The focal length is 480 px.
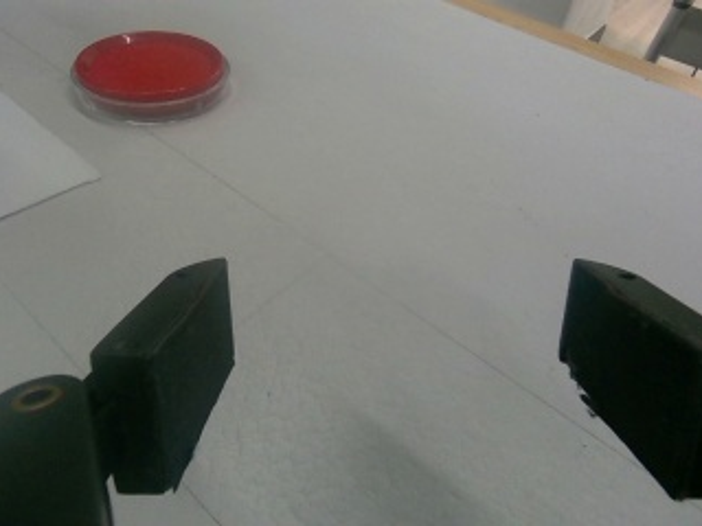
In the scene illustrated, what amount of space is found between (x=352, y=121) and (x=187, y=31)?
0.146 metres

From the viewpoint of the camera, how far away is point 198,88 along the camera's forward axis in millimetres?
242

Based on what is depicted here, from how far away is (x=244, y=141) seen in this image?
0.783ft

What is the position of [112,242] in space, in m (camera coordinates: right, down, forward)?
(-0.092, -0.008, 0.185)

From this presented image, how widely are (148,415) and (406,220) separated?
161 millimetres

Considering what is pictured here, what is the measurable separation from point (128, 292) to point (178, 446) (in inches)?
4.48

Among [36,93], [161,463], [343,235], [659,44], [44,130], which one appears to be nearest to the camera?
[161,463]

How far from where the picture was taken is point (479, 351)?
0.168 metres

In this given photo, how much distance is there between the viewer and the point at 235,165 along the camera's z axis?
8.87 inches

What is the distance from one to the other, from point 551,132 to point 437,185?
0.096 m

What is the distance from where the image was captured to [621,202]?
0.236 meters

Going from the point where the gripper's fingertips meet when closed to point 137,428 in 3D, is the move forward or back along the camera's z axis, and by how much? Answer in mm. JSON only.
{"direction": "back", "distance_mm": 47}

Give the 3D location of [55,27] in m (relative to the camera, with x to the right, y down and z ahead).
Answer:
(-0.188, -0.150, 0.303)

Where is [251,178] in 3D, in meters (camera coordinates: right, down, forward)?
(-0.046, -0.039, 0.220)

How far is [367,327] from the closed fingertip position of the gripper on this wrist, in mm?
60

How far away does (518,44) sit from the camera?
35.8 cm

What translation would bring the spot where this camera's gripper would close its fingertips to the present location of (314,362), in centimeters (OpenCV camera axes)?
(-2.2, 2.7, 4.6)

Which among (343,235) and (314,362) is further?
(343,235)

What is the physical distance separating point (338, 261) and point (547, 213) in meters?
0.106

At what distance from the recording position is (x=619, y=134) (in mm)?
281

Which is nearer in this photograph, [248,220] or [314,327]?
[314,327]

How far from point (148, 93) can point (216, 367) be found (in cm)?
19.3

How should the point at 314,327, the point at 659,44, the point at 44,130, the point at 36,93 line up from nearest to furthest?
the point at 314,327
the point at 44,130
the point at 36,93
the point at 659,44

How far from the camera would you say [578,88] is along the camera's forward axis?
0.317 meters

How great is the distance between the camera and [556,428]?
0.495 ft

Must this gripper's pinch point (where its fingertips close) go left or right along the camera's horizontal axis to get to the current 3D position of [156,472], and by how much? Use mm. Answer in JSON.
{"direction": "left", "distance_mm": 37}

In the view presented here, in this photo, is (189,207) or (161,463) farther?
(189,207)
